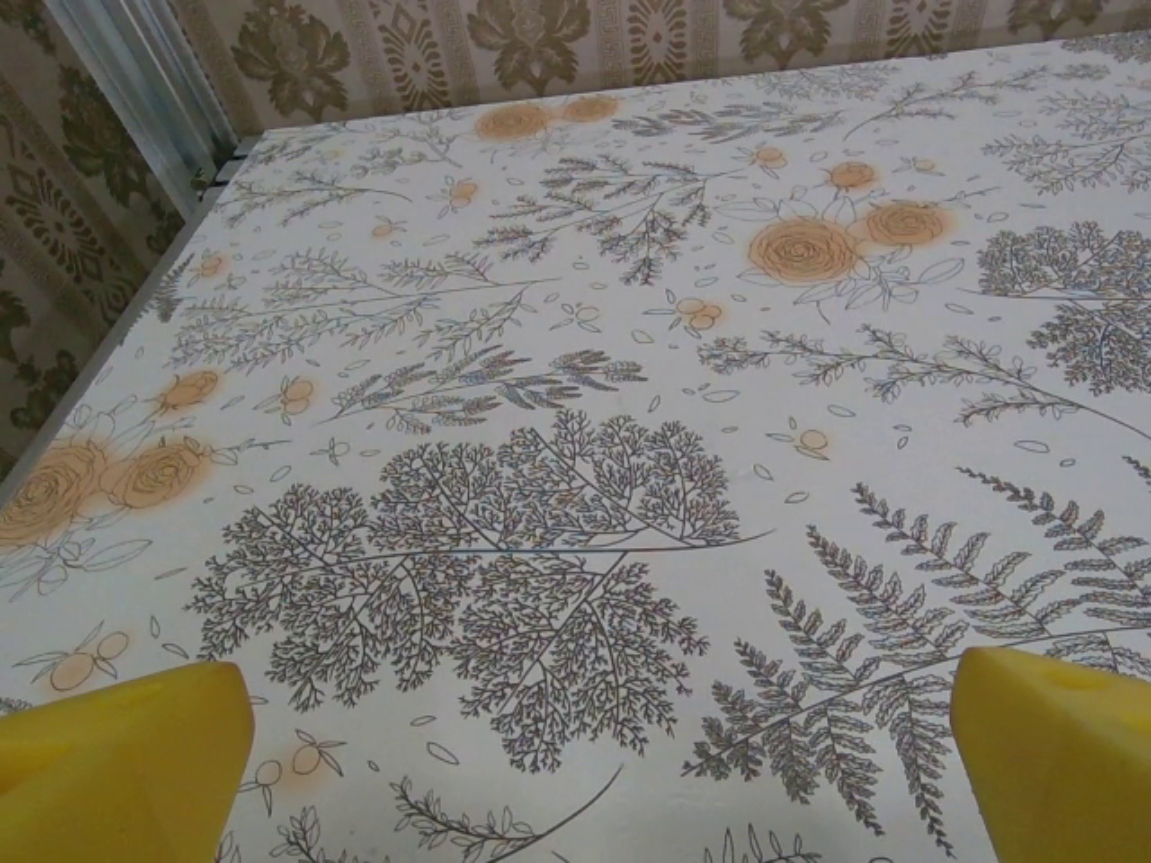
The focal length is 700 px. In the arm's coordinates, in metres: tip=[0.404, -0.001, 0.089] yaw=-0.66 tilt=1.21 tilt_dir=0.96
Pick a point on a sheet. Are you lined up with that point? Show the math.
Sheet: pixel (597, 453)
Going straight down, the gripper lands at: (637, 831)
Offset right in the image ≈ -0.006 m
Offset up in the image ≈ 0.103 m
Image right, in the arm's axes = (cos(yaw), sin(yaw)) = (cos(-0.66), sin(-0.66)) = (0.790, -0.613)
Image up, in the arm's axes = (-sin(yaw), cos(yaw)) = (0.613, 0.790)
Move = offset right * image right + offset up * image up = -0.006 * (0.790, -0.613) + 0.103 * (0.613, 0.790) = (0.058, 0.085) m
Target = tip + move = (0.404, -0.001) + (0.058, 0.085) = (0.462, 0.084) m
Length of the move = sqrt(0.058^2 + 0.085^2) = 0.103 m
Lined up (within 0.02 m)? 0.103 >= 0.02, so no
